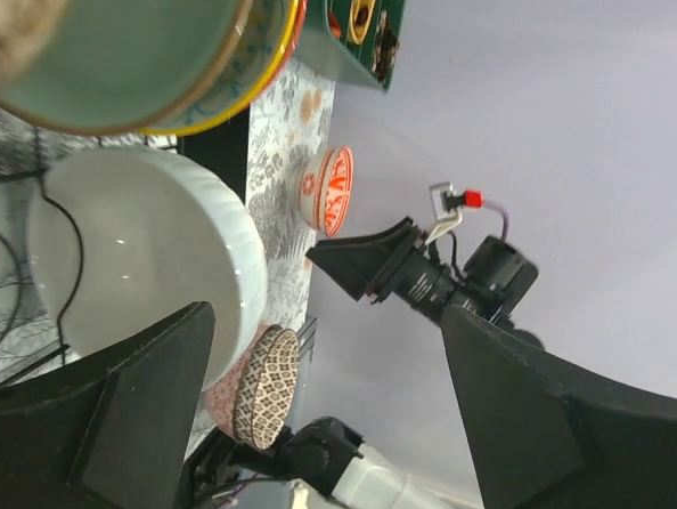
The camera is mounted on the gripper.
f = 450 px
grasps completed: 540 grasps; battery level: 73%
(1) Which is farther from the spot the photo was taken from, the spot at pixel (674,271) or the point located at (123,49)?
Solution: The spot at pixel (674,271)
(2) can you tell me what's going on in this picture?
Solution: a close-up, sideways-looking view from a gripper shows several bowls on a patterned surface, with other black robot arm parts against a plain pale background.
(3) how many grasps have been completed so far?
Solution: 540 grasps have been completed.
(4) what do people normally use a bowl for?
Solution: it's normally used for holding or serving food.
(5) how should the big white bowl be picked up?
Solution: grip the rim gently, keep it level
